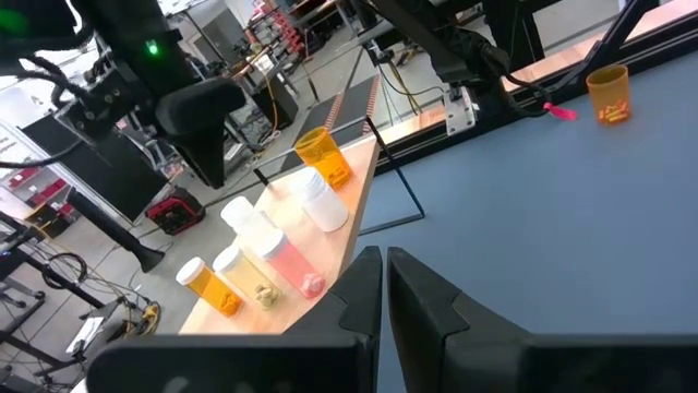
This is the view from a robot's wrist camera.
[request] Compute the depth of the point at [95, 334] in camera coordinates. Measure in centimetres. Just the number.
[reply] 253.0
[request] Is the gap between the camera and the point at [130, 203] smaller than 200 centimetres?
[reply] No
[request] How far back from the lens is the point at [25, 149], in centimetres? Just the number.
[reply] 353.1
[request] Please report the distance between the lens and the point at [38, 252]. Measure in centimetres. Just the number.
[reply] 261.3
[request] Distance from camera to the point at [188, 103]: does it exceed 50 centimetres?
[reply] No
